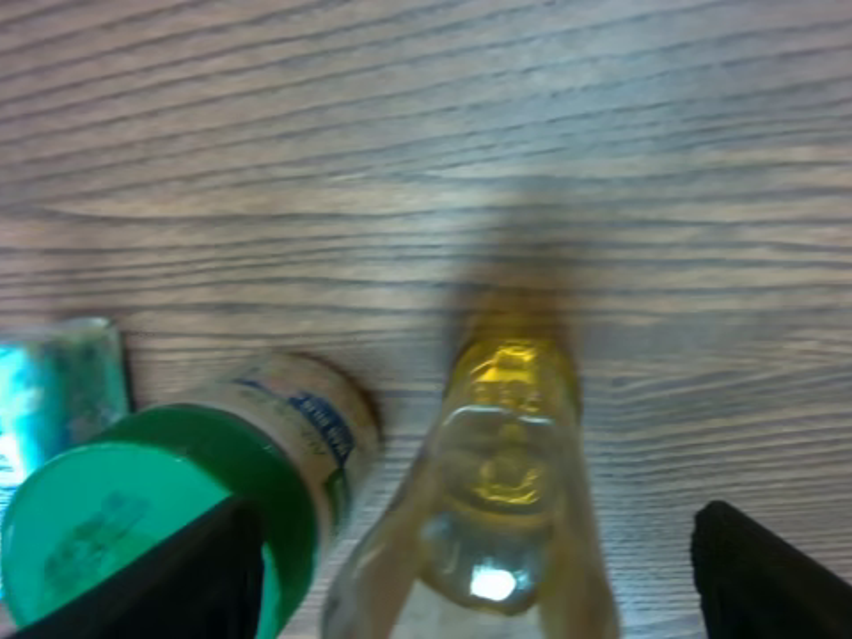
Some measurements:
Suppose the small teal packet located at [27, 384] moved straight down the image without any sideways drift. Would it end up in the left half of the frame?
Yes
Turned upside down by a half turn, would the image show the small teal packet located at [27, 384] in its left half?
No
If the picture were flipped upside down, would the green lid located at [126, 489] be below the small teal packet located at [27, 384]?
No
